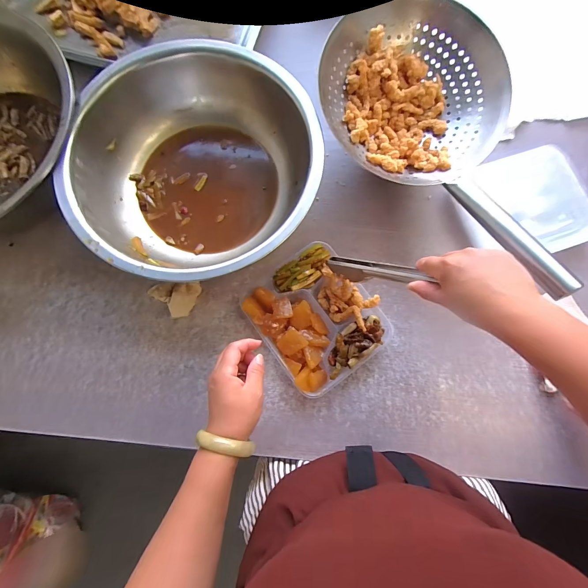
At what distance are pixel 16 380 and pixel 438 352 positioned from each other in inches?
28.00

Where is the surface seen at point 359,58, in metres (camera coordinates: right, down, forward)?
(0.107, -0.387, 0.488)

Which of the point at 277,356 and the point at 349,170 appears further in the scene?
the point at 349,170

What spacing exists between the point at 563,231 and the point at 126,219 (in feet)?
2.511

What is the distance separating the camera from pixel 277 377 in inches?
19.53

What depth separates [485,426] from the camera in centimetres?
48.5

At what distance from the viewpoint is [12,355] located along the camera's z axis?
51.0cm

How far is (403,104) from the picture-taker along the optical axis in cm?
50.6

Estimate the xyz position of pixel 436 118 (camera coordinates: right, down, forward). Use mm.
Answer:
(245, -302, 513)

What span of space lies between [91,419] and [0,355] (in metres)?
0.197

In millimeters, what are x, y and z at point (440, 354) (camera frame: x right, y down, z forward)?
(250, 104, 509)

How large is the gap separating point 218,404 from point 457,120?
0.582 meters

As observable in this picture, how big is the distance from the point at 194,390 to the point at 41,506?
103.1cm

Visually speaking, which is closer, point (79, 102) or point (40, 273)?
point (79, 102)

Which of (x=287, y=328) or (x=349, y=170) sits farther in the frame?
(x=349, y=170)

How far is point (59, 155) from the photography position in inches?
17.48

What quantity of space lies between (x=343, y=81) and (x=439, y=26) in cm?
17.5

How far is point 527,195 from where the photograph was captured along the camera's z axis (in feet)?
1.803

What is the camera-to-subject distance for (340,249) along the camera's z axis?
552 mm

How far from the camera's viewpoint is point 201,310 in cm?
51.6

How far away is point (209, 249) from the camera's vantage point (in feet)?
1.779
